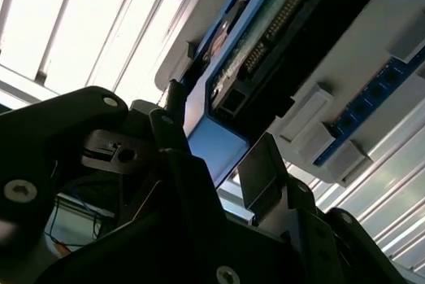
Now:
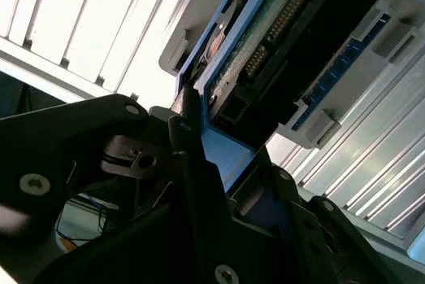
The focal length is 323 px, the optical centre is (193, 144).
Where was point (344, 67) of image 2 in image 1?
[383, 93]
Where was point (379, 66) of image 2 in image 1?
[422, 91]
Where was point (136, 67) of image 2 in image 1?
[128, 85]
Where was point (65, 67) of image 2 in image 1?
[41, 83]
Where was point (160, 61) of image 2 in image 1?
[157, 79]
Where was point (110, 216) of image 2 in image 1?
[106, 223]
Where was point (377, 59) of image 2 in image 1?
[421, 83]
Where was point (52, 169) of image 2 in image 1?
on the gripper
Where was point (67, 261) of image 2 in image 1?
on the gripper
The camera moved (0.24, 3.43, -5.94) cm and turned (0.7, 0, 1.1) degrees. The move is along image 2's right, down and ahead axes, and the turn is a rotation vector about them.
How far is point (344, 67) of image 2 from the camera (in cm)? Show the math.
Match in image 1: (383, 93)
Lens distortion: small
Corrected for the turn = (383, 93) rotated by (-0.7, 0, -1.1) degrees = (382, 93)
Parallax in x = 382 - 344 = 38 px
Pixels from centre = 382 - 193 = 189 px
Depth = (focal length × move right - pixels from centre × move ahead) / parallax = (323 × 0.24 - 189 × (-5.94)) / 38 = (77.52 - (-1122.66)) / 38 = 1200.18 / 38 = 31.6 cm
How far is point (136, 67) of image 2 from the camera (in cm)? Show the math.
Match in image 1: (128, 85)
Lens distortion: small
Corrected for the turn = (128, 85) rotated by (-0.7, 0, -1.1) degrees = (127, 90)
Parallax in y = 90 - 67 = 23 px
Pixels from centre = 90 - 144 = -54 px
Depth = (focal length × move down - pixels from centre × move ahead) / parallax = (323 × 3.43 - (-54) × (-5.94)) / 23 = (1107.89 - 320.76) / 23 = 787.13 / 23 = 34.2 cm
